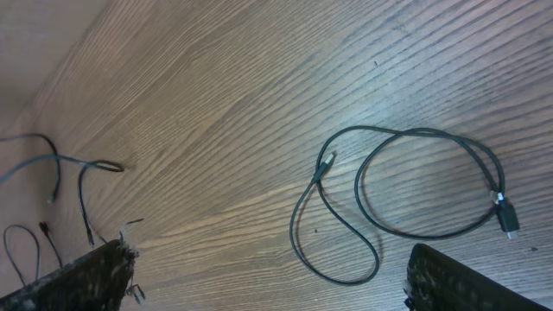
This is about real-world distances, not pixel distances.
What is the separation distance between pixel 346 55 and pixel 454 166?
0.148 m

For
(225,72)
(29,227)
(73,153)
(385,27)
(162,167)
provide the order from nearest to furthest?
(385,27), (225,72), (162,167), (73,153), (29,227)

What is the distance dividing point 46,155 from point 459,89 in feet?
2.444

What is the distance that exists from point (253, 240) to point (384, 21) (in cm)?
29.3

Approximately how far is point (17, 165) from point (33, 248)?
20.6 centimetres

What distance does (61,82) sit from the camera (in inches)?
21.07

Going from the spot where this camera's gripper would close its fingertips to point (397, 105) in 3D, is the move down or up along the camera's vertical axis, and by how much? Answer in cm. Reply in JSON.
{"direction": "up", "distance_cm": 8.1}

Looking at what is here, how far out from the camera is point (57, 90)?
1.794ft

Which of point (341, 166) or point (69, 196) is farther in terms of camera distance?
point (69, 196)

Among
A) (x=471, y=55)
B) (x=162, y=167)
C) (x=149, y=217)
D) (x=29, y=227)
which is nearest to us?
(x=471, y=55)

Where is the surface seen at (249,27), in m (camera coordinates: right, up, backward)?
(-0.030, 0.152, -0.334)

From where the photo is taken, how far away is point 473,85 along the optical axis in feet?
0.786

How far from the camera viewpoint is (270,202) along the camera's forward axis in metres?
0.349

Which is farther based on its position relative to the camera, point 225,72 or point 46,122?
point 46,122

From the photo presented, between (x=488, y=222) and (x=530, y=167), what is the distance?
0.057m

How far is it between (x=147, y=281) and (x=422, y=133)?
0.488 metres

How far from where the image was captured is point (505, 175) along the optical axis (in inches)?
9.34

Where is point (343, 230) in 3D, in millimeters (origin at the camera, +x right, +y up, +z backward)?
(77, -84, -309)

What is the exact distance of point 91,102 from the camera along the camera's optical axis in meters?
0.498

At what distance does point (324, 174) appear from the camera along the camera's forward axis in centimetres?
31.2

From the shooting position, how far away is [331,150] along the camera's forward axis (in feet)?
1.003

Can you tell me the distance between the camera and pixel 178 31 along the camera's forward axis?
38.6 centimetres

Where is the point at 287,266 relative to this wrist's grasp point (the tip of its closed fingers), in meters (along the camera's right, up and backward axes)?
(0.017, -0.105, -0.254)

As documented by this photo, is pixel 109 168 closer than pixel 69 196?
Yes

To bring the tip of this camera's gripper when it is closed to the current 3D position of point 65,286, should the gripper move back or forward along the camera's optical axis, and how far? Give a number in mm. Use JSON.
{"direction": "back", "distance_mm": 30}

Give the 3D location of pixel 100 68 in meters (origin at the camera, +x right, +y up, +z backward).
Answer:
(-0.297, 0.146, -0.476)

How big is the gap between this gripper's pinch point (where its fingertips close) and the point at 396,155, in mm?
220
